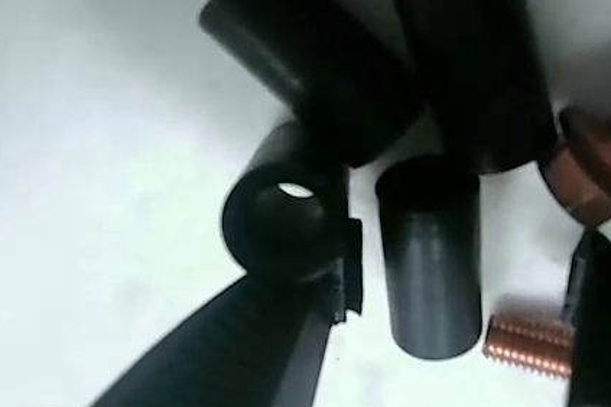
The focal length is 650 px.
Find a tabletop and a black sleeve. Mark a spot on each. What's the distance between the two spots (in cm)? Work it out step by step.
Tabletop: at (55, 91), depth ~ 12.6 cm
Black sleeve: at (429, 257), depth ~ 10.7 cm
Offset in the image plane ~ 7.7 cm
Depth offset = 12.6 - 10.7 = 1.9 cm
Straight-line distance = sqrt(offset in the image plane**2 + depth offset**2) = sqrt(7.7**2 + 1.9**2) = 7.9 cm
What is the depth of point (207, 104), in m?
0.118
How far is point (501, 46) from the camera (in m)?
0.086
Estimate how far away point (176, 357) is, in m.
0.093
